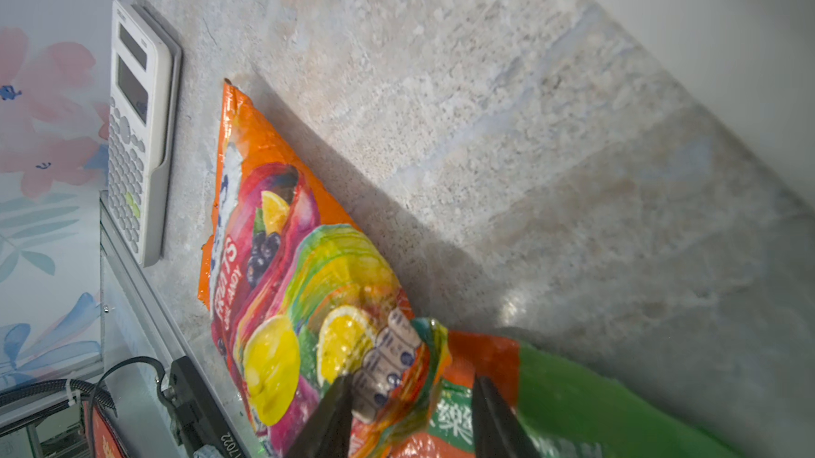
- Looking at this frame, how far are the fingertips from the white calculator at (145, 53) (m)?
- about 0.238 m
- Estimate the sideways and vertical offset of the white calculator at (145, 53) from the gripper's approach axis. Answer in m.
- left: 0.166 m, up: 0.088 m
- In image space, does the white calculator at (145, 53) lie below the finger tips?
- no
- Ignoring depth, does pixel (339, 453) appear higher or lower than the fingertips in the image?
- lower
